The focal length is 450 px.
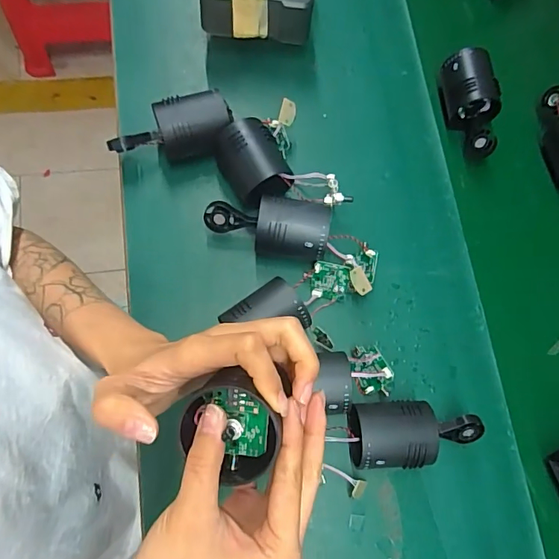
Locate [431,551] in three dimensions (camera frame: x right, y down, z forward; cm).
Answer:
(13.4, 24.1, 37.6)

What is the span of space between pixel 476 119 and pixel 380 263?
219mm

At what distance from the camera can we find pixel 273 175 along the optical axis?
0.423 meters

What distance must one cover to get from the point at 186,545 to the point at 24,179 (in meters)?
1.321

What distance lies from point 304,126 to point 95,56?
1.202 meters

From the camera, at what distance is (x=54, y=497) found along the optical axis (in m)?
0.289

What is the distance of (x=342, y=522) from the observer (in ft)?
1.244

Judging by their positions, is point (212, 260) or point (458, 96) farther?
point (458, 96)

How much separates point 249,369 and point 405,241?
0.299 metres

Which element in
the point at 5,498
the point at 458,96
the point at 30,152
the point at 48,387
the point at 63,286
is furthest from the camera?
the point at 30,152

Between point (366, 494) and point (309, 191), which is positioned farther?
point (309, 191)

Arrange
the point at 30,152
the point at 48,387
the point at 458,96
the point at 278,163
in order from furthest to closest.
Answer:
the point at 30,152, the point at 458,96, the point at 278,163, the point at 48,387

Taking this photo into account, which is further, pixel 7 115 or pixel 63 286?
pixel 7 115

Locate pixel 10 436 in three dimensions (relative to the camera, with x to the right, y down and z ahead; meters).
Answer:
(-0.150, 0.089, 0.256)

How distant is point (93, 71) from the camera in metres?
1.425

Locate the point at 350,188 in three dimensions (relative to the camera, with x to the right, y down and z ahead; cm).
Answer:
(7.8, -9.6, 48.9)

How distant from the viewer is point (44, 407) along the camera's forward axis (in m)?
0.282

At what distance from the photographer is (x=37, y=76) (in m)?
1.428

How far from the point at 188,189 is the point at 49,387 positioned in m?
0.252

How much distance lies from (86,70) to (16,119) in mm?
253

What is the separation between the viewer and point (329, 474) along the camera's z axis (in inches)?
15.22

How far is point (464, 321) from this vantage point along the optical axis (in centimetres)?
44.5

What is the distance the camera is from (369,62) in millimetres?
536
